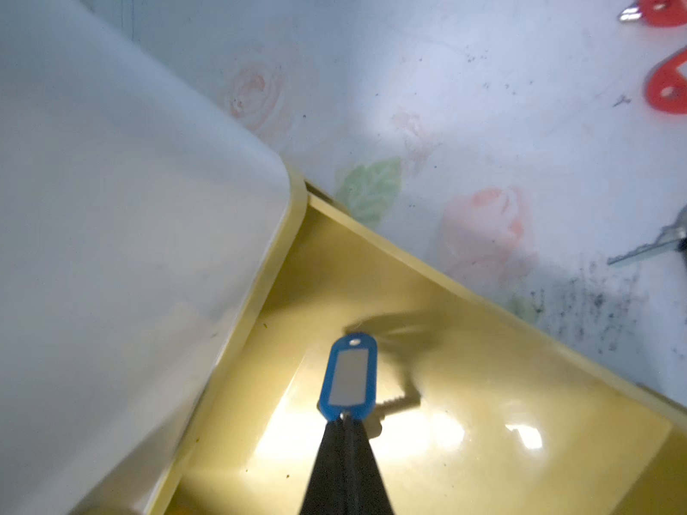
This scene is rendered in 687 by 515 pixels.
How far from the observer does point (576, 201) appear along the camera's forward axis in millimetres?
127

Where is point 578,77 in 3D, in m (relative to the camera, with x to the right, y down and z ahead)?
(0.101, -0.072, 0.129)

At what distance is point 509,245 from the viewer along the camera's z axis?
13.4cm

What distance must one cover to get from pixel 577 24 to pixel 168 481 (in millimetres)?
231

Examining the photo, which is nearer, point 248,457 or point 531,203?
point 531,203

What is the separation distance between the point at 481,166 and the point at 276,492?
0.195m

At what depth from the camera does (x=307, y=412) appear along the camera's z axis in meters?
0.155

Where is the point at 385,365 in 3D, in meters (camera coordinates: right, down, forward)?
(0.021, 0.051, 0.145)

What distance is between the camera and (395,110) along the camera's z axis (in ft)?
0.492

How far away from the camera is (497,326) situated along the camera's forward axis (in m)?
0.133

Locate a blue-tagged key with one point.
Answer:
(347, 379)

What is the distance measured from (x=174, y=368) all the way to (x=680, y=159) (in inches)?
7.53

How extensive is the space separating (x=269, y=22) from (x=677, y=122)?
0.655 feet

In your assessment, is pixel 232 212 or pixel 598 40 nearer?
pixel 232 212

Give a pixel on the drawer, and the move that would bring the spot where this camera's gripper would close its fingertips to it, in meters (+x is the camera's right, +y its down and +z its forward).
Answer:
[500, 401], offset (0.073, 0.008, 0.038)

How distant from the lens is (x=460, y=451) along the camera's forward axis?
5.35 inches

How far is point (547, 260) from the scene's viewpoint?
0.129m

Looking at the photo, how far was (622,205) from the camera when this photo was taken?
0.403 ft

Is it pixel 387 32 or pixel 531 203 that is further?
pixel 387 32
